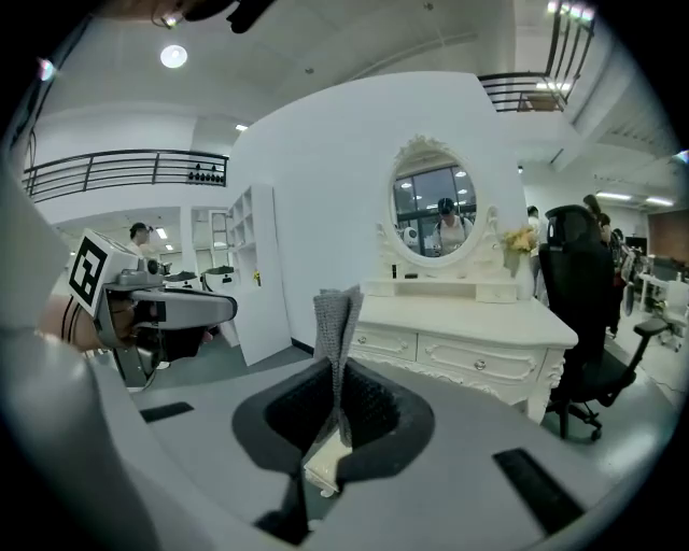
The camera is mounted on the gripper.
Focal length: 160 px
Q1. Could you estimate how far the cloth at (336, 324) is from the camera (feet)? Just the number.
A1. 0.3

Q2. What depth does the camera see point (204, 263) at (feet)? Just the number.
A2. 8.9

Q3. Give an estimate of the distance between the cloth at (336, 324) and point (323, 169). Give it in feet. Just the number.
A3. 4.5

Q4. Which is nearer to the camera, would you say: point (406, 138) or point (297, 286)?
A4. point (406, 138)

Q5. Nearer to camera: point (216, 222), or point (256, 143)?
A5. point (256, 143)

